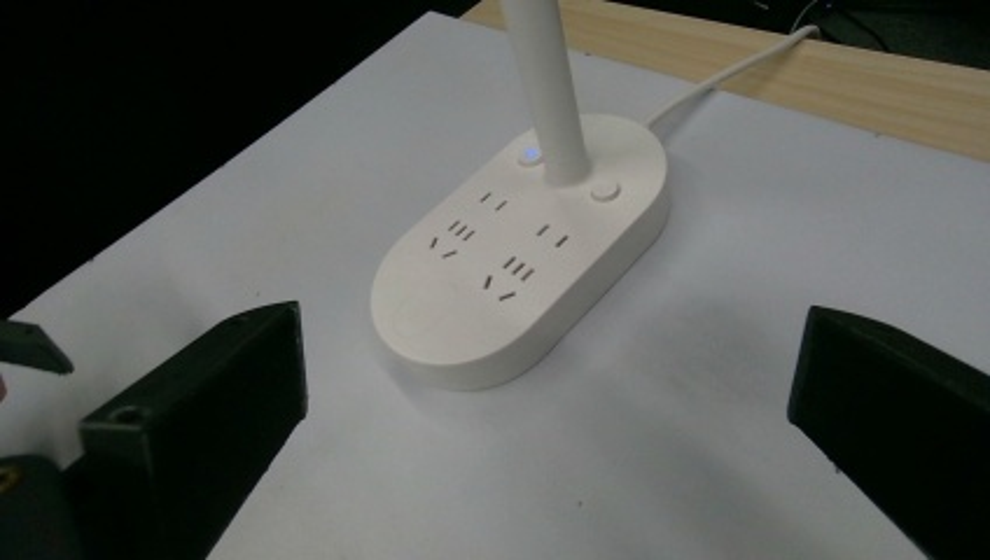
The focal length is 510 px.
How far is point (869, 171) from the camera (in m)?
0.251
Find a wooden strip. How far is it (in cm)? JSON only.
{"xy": [818, 71], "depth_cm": 33.0}
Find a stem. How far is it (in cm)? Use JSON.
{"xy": [549, 89], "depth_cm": 22.0}
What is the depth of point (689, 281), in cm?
24.6
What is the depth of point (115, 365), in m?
0.336
